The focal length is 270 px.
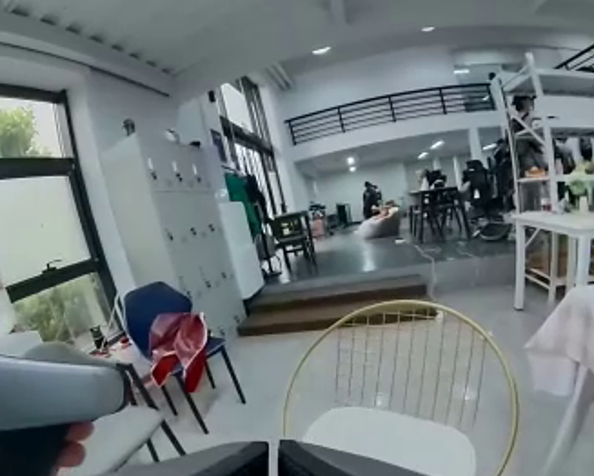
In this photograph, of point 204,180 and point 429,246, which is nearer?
point 204,180

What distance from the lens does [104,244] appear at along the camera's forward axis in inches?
75.81

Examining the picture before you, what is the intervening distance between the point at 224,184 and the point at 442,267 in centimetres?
237.9

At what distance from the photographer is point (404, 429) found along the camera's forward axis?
1.788 ft

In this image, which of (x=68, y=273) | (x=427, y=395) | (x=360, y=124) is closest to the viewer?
(x=427, y=395)

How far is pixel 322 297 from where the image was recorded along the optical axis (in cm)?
259.6

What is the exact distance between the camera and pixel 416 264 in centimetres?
275.4

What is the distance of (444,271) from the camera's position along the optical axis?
260.4 centimetres

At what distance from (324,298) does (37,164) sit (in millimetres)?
2619

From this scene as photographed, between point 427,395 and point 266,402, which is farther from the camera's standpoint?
point 266,402

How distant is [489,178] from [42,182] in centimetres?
575.9

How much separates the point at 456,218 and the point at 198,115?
393.3 centimetres

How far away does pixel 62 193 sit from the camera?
1.739 metres

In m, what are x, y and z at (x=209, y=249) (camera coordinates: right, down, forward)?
(-0.751, 0.084, 2.332)

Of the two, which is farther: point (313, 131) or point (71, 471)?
point (313, 131)

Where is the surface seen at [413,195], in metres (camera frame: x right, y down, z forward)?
(1.683, -0.663, 4.011)

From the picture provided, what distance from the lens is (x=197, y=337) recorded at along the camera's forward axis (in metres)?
1.376

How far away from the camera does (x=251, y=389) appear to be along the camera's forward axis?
60.93 inches

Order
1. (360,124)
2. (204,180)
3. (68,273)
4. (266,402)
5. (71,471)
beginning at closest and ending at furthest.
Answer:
1. (71,471)
2. (266,402)
3. (68,273)
4. (204,180)
5. (360,124)

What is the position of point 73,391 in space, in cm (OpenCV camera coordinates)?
(-9.2, 5.8, 7.9)

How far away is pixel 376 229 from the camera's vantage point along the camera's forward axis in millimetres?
5101

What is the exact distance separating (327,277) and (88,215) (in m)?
2.366

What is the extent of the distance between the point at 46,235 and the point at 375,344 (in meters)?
2.505
